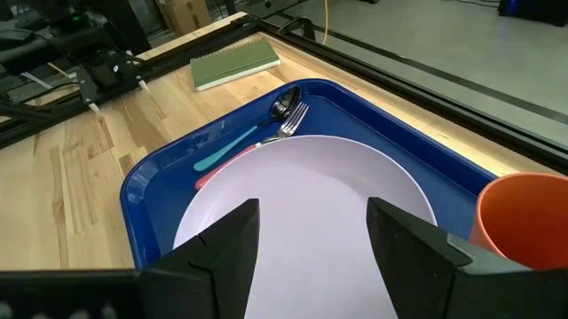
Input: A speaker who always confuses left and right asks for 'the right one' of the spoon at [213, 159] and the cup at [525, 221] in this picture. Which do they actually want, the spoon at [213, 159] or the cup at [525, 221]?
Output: the spoon
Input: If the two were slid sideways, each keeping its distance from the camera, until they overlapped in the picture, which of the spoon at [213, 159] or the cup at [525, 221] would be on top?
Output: the cup
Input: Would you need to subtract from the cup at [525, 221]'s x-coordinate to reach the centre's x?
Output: yes
